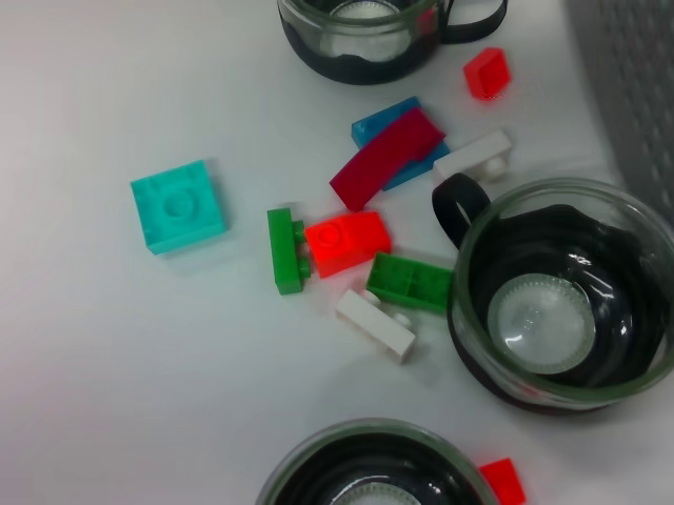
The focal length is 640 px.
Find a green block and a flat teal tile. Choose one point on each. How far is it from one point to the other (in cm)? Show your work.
Green block: pixel (412, 283), depth ≈ 24.5 cm
Flat teal tile: pixel (179, 205), depth ≈ 26.1 cm
Offset across the image ≈ 9.9 cm
Depth offset = 26.1 - 24.5 = 1.6 cm
Straight-line distance = √(offset across the image² + depth offset²) = √(9.9² + 1.6²) = 10.0 cm
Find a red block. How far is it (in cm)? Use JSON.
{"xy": [348, 243], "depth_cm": 24.6}
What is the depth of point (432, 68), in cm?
29.0
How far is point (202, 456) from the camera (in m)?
0.24
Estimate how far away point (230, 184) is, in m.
0.28
